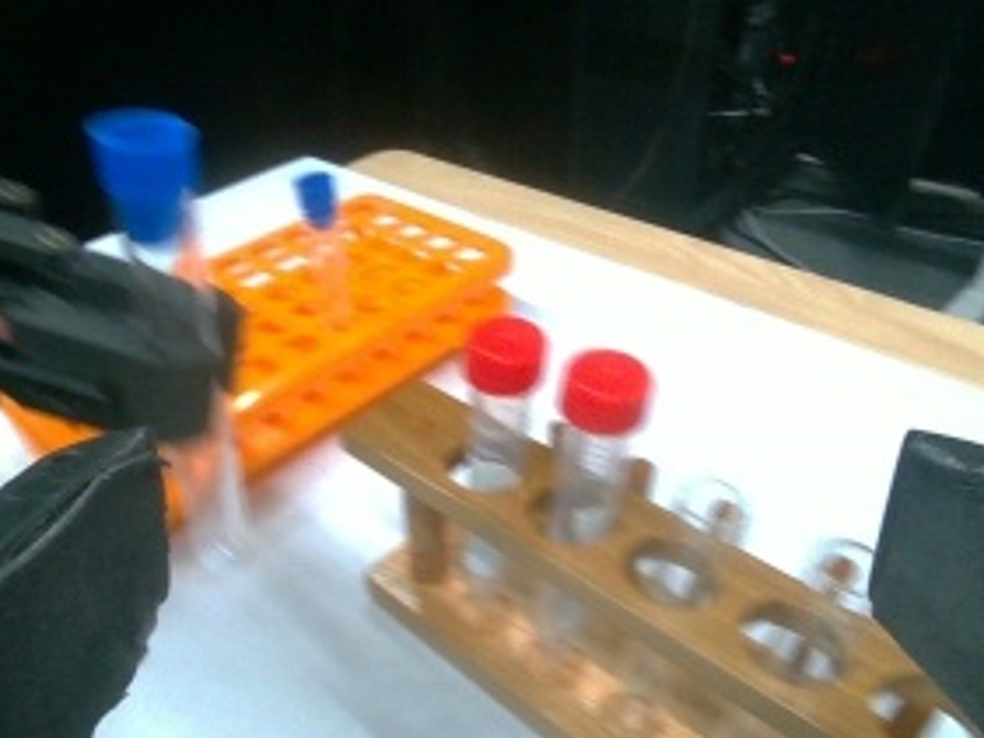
> If the picture were rotated 90 degrees to the right, would the red cap @ (607, 379) sit below or above the blue cap @ (145, 141)?
below
> After turning the picture upside down, would the red cap @ (607, 379) end up nearer the top edge than the blue cap @ (145, 141)?
yes
> If a scanner bar swept this photo starting at its right side, which would it pass over sooner, the blue cap @ (145, 141) or the red cap @ (607, 379)?
the red cap
> After mirroring the image top-to-bottom, is the orange rack @ (313, 369) on the right or left side?
left
